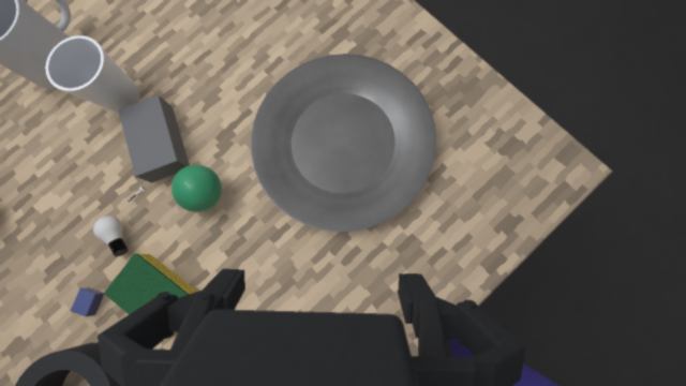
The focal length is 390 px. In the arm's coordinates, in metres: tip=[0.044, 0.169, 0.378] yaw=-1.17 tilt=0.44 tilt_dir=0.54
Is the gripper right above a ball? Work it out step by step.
Ball: at (196, 188)
Spot straight below the gripper: (350, 274)
Error right in the image: about -0.173 m
Error up in the image: about 0.092 m
Image right, in the arm's axes = (cos(yaw), sin(yaw)) = (cos(-1.17), sin(-1.17)) = (0.390, -0.921)
Image up, in the arm's axes = (-sin(yaw), cos(yaw)) = (0.921, 0.390)
Move = error right * image right + error up * image up = -0.173 * (0.390, -0.921) + 0.092 * (0.921, 0.390) = (0.017, 0.195) m
Target = tip + move = (0.044, 0.169) + (0.017, 0.195) = (0.061, 0.364) m
Distance to move = sqrt(0.017^2 + 0.195^2) = 0.196 m
Lined up (within 0.02 m)? 0.196 >= 0.02, so no
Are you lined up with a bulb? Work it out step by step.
Bulb: at (110, 234)
Spot straight below the gripper: (350, 274)
Error right in the image: about -0.286 m
Error up in the image: about 0.040 m
Image right, in the arm's axes = (cos(yaw), sin(yaw)) = (cos(-1.17), sin(-1.17)) = (0.390, -0.921)
Image up, in the arm's axes = (-sin(yaw), cos(yaw)) = (0.921, 0.390)
Move = error right * image right + error up * image up = -0.286 * (0.390, -0.921) + 0.040 * (0.921, 0.390) = (-0.075, 0.279) m
Target = tip + move = (0.044, 0.169) + (-0.075, 0.279) = (-0.031, 0.448) m
Distance to move = sqrt((-0.075)^2 + 0.279^2) = 0.289 m
Lined up (within 0.02 m)? 0.289 >= 0.02, so no
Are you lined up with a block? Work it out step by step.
Block: at (153, 139)
Spot straight below the gripper: (350, 274)
Error right in the image: about -0.241 m
Error up in the image: about 0.154 m
Image right, in the arm's axes = (cos(yaw), sin(yaw)) = (cos(-1.17), sin(-1.17)) = (0.390, -0.921)
Image up, in the arm's axes = (-sin(yaw), cos(yaw)) = (0.921, 0.390)
Move = error right * image right + error up * image up = -0.241 * (0.390, -0.921) + 0.154 * (0.921, 0.390) = (0.048, 0.282) m
Target = tip + move = (0.044, 0.169) + (0.048, 0.282) = (0.092, 0.451) m
Distance to move = sqrt(0.048^2 + 0.282^2) = 0.286 m
Lined up (within 0.02 m)? 0.286 >= 0.02, so no
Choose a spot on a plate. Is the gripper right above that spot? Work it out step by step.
Plate: at (343, 143)
Spot straight below the gripper: (350, 274)
Error right in the image: about -0.012 m
Error up in the image: about 0.161 m
Image right, in the arm's axes = (cos(yaw), sin(yaw)) = (cos(-1.17), sin(-1.17)) = (0.390, -0.921)
Image up, in the arm's axes = (-sin(yaw), cos(yaw)) = (0.921, 0.390)
Move = error right * image right + error up * image up = -0.012 * (0.390, -0.921) + 0.161 * (0.921, 0.390) = (0.144, 0.074) m
Target = tip + move = (0.044, 0.169) + (0.144, 0.074) = (0.188, 0.243) m
Distance to move = sqrt(0.144^2 + 0.074^2) = 0.162 m
Lined up (within 0.02 m)? 0.162 >= 0.02, so no
